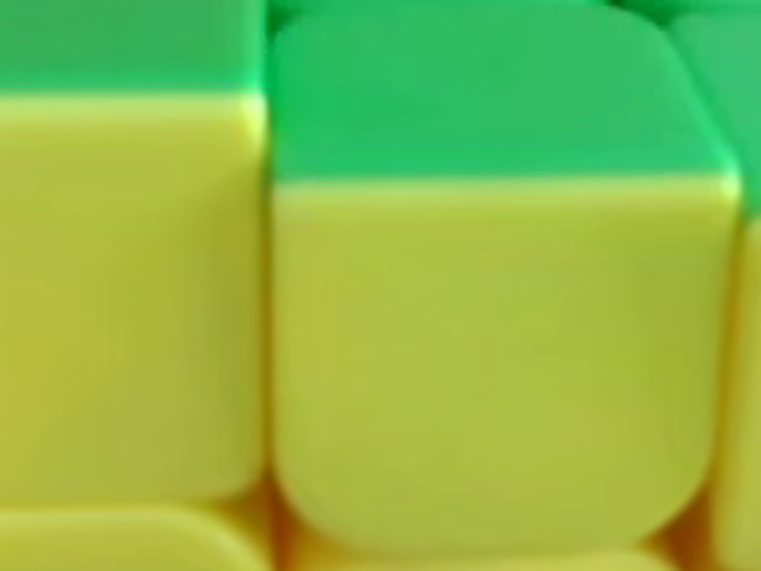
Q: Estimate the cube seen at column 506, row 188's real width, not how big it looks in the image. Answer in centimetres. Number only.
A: 1.7
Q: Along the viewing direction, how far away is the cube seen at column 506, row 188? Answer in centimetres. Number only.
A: 7.0
